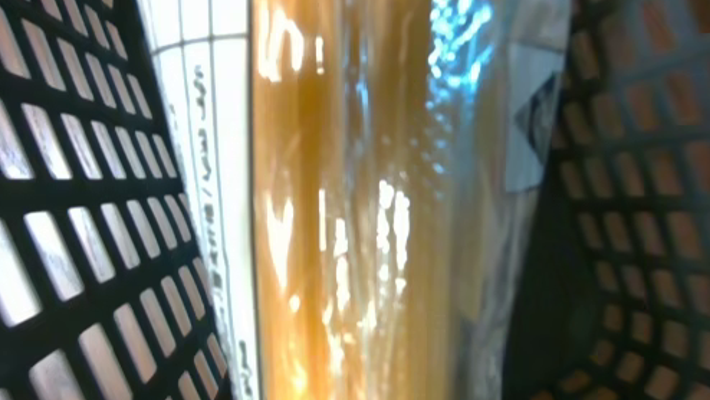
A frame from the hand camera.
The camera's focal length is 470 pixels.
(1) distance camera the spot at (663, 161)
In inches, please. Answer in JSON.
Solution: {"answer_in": 8.7}
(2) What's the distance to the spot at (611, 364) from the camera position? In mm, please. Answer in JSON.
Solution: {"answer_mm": 293}
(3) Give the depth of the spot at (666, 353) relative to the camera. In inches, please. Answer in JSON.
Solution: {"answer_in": 10.4}
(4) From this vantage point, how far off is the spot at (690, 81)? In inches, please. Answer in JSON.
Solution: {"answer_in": 7.5}
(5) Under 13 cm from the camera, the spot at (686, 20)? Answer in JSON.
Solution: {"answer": false}
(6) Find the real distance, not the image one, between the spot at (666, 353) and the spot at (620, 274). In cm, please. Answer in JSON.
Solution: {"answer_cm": 5.0}
